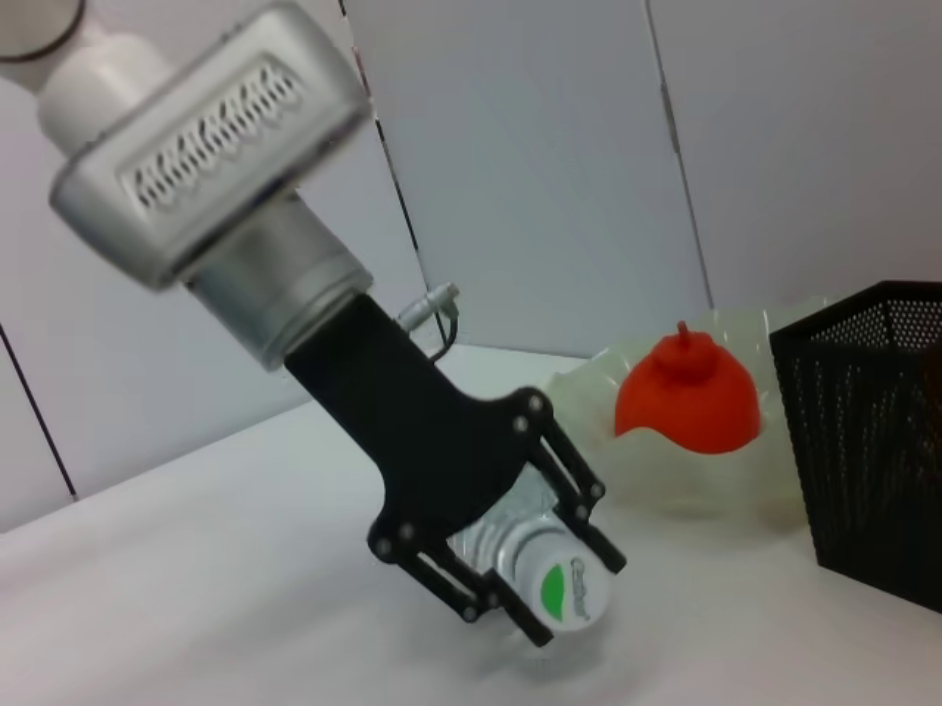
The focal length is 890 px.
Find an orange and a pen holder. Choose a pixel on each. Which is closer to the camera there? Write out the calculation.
Orange: at (685, 405), depth ≈ 50.2 cm
Pen holder: at (883, 427), depth ≈ 33.9 cm
Compare the depths: 33.9 < 50.2
Closer: pen holder
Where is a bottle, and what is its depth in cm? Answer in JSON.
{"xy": [567, 590], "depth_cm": 34.3}
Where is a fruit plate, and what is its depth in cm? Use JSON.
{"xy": [660, 478], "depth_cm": 46.1}
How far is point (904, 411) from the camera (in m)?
0.329
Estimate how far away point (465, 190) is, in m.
0.842
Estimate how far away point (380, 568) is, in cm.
51.0
